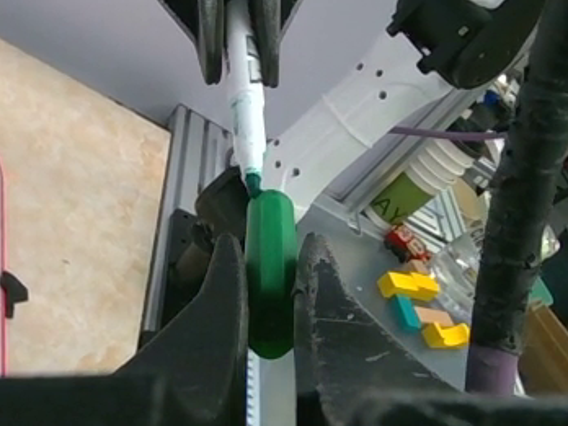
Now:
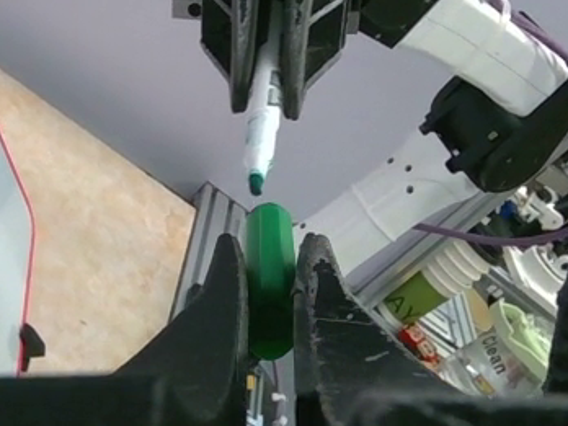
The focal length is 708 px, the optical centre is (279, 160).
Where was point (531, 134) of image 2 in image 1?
[502, 26]
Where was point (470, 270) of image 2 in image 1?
[453, 165]
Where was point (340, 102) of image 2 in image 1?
[306, 8]
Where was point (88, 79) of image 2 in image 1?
[42, 10]
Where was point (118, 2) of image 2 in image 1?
out of view
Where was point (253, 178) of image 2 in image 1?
moved
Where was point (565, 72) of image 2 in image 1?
out of view
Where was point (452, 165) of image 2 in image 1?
[424, 66]
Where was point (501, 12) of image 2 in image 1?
out of view
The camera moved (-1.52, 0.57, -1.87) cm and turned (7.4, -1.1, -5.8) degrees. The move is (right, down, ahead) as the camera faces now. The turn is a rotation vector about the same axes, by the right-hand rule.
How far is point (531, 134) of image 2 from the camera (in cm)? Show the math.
Match in image 1: (502, 26)
Lens distortion: small
With the camera's turn undone = (502, 26) rotated by (-7.4, 1.1, 5.8) degrees = (522, 142)
Disparity in x = 522 - 531 = -9 px, too small to triangulate
Estimated depth ≈ 56.3 cm
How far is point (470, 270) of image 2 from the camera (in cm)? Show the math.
Match in image 1: (453, 165)
Lens distortion: small
With the camera's turn undone = (453, 165) rotated by (-7.4, 1.1, 5.8) degrees = (463, 276)
Disparity in x = 463 - 470 = -7 px, too small to triangulate
Estimated depth ≈ 103.5 cm
